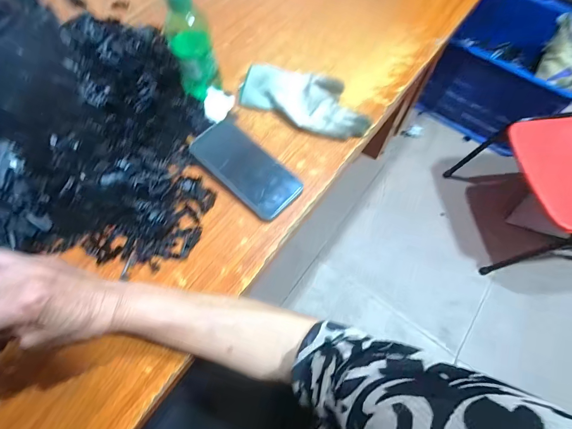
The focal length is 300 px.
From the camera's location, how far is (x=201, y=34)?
424mm

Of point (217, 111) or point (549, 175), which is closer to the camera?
point (217, 111)

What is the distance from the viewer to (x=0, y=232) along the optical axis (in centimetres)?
35.5

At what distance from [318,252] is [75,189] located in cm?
75.9

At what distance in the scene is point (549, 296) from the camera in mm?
1111

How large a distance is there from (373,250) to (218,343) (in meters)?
0.85

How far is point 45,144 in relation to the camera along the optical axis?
1.291 feet

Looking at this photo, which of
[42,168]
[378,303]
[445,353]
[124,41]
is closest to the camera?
[42,168]

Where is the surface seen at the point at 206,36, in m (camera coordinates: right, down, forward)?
(-0.113, -0.251, 0.430)

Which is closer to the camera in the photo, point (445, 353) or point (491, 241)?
point (445, 353)

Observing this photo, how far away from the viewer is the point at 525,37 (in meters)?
1.20

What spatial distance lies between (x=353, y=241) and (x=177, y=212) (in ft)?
2.50

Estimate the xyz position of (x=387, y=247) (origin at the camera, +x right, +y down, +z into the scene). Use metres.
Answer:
(0.362, 0.117, 1.085)

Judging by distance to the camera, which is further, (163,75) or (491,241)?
(491,241)

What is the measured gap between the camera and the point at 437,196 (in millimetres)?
1160

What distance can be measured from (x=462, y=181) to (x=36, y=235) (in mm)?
1281

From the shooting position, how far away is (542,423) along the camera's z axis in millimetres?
130

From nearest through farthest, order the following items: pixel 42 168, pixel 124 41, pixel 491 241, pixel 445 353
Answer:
pixel 42 168 → pixel 124 41 → pixel 445 353 → pixel 491 241

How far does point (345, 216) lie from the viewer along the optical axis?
3.576 feet

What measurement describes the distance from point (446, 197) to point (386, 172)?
248 millimetres

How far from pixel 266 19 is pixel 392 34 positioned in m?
0.25

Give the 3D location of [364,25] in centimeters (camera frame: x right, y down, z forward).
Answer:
(15.4, -37.0, 59.3)

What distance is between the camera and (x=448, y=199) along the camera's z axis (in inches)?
45.90
